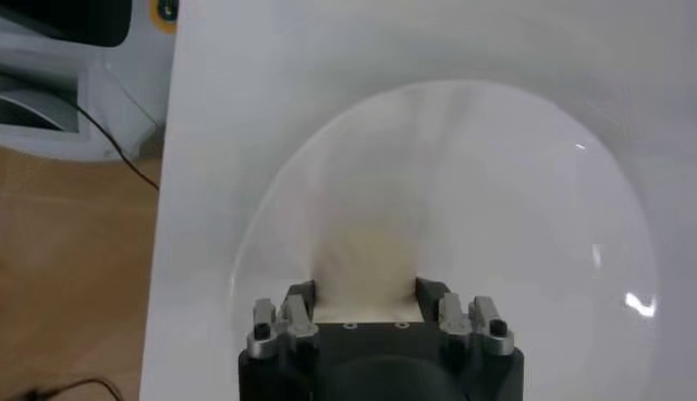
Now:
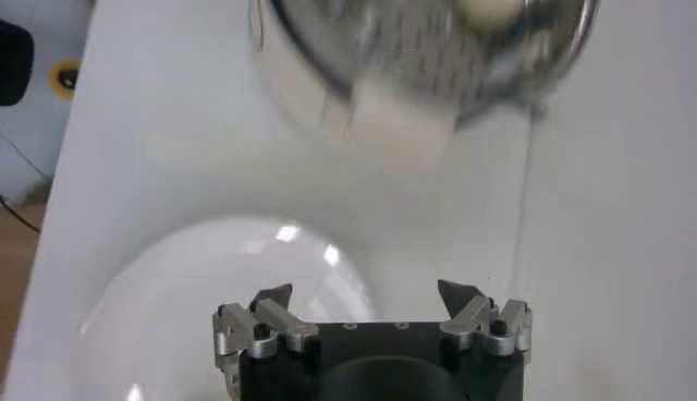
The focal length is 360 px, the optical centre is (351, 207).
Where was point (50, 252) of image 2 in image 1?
[182, 151]
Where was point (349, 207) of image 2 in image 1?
[596, 72]
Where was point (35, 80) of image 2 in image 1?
[135, 15]
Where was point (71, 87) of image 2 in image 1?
[172, 19]
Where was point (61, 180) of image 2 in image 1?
[186, 44]
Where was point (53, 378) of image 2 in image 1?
[206, 329]
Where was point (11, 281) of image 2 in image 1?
[138, 239]
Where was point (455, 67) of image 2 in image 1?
out of view
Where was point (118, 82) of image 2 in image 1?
out of view
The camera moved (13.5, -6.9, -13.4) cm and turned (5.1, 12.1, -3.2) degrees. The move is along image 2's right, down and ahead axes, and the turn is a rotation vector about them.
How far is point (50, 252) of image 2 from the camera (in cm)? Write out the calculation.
Same point in image 1: (182, 151)
Lens distortion: small
With the camera's turn undone = (182, 151) rotated by (-5.1, -12.1, 3.2) degrees = (83, 166)
Shift in y = 166 - 252 = -86 px
Pixels from centre = 166 - 207 = -41 px
Depth = (focal length * move down - pixels from centre * move ahead) / shift = (360 * (-6.9) - (-41) * (-13.4)) / (-86) = (-2484 - 549.4) / (-86) = -3033.4 / (-86) = 35.3 cm
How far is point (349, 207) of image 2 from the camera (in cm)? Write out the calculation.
Same point in image 1: (596, 72)
Lens distortion: small
With the camera's turn undone = (596, 72) rotated by (-5.1, -12.1, 3.2) degrees = (498, 130)
Shift in x = 498 - 349 = 149 px
Pixels from centre = 498 - 351 = 147 px
Depth = (focal length * move right - pixels from centre * move ahead) / shift = (360 * 13.5 - 147 * (-13.4)) / 149 = (4860 - (-1969.8)) / 149 = 6829.8 / 149 = 45.8 cm
